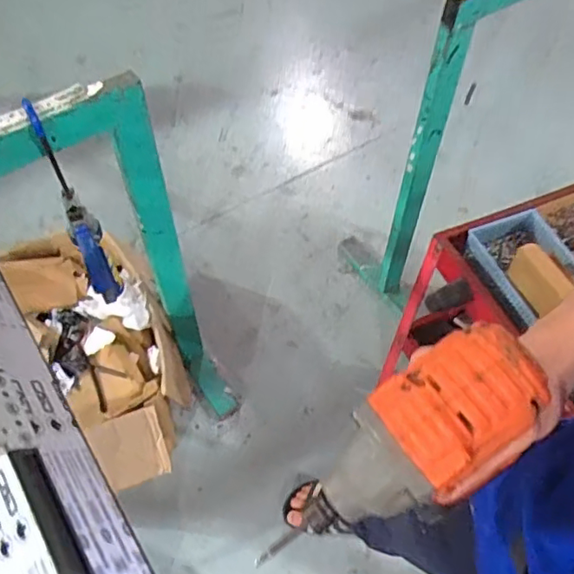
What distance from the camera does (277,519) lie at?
4.318ft

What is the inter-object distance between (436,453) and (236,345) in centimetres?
129.4

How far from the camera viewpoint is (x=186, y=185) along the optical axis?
1.897 meters

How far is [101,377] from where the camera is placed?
3.977ft

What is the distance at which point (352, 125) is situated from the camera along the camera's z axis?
7.046 ft

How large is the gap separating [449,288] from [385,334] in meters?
0.758

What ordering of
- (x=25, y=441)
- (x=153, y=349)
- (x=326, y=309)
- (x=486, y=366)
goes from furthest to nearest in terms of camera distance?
1. (x=326, y=309)
2. (x=153, y=349)
3. (x=25, y=441)
4. (x=486, y=366)

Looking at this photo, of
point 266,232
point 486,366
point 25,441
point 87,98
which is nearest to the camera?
point 486,366

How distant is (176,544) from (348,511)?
3.542 ft

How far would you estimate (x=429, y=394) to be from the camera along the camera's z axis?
29.3cm

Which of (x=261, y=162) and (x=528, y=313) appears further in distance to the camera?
(x=261, y=162)

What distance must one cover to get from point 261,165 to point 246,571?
1.295m

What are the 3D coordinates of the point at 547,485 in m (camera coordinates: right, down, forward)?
(0.192, 0.146, 0.430)

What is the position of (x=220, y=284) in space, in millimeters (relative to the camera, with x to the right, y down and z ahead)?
(-189, -6, 1664)

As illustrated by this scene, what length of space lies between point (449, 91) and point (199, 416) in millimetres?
927

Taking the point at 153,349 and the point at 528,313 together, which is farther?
the point at 153,349

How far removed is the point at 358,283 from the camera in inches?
66.42

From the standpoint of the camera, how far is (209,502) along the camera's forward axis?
1320 millimetres

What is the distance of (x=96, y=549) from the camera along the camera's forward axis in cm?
42.6

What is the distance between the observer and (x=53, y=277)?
52.09 inches

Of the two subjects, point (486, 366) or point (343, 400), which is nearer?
point (486, 366)

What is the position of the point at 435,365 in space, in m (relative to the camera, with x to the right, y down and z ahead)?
(0.077, 0.041, 0.301)

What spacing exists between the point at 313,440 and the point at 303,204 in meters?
0.812
